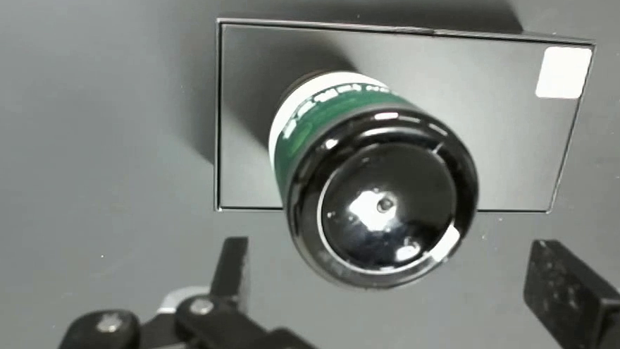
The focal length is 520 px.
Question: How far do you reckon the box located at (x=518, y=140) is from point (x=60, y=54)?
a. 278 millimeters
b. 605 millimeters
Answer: a. 278 millimeters

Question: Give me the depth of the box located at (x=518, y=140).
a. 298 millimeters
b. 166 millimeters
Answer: a. 298 millimeters

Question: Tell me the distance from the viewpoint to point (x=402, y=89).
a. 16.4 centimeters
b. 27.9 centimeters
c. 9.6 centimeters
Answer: b. 27.9 centimeters

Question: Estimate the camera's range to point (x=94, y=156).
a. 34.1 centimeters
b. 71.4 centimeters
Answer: a. 34.1 centimeters

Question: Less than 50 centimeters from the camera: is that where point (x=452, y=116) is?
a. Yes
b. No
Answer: a. Yes

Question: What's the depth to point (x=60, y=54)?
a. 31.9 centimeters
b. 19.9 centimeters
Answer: a. 31.9 centimeters

